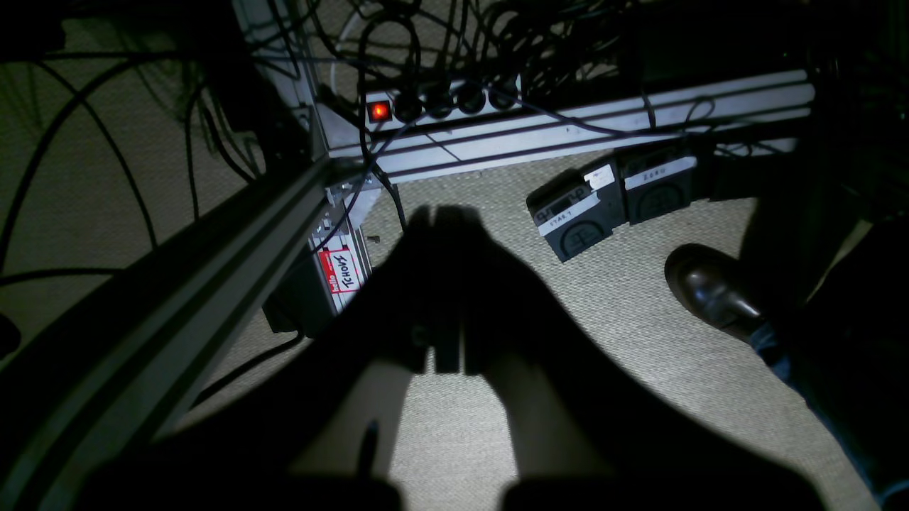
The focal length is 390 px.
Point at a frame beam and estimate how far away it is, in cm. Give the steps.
Location: (178, 284)
Endpoints: (117, 277), (202, 385)
Span in pixels = √((202 - 117)² + (385 - 277)²) = 137 px
Physical span ≈ 8.2 cm
Distance from the camera = focal length × physical span / span in pixels = 390 × 8.2 / 137 = 23.3 cm
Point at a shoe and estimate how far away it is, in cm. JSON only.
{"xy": [710, 287], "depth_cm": 63.6}
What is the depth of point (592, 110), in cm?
50.5
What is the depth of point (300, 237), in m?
0.417
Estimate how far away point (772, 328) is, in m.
0.599
